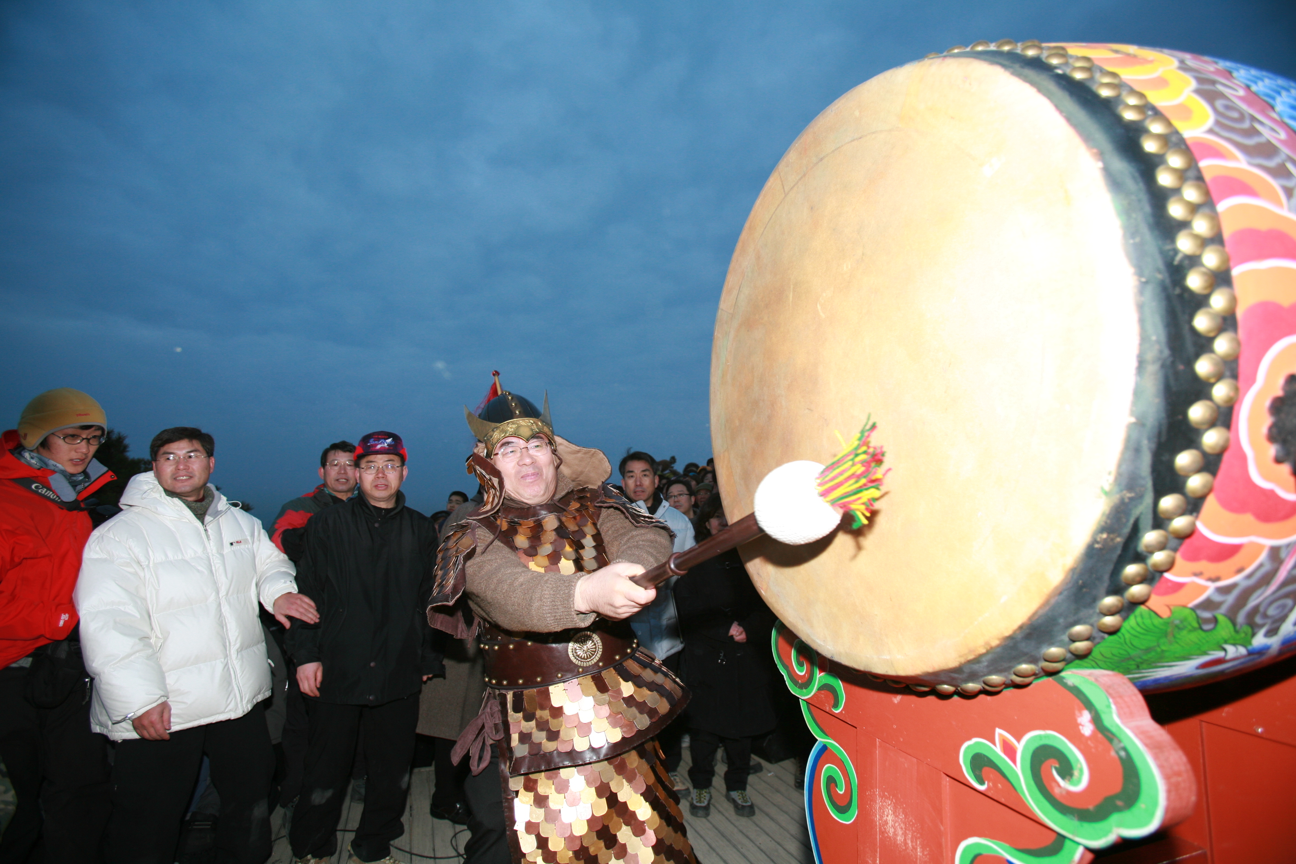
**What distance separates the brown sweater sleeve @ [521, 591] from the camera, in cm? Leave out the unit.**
175.1

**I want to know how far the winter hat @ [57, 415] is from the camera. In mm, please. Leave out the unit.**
2426

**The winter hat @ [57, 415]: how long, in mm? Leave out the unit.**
271

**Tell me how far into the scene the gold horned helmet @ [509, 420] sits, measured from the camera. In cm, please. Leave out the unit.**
212.3

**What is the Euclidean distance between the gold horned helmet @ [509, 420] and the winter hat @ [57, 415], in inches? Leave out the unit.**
61.5

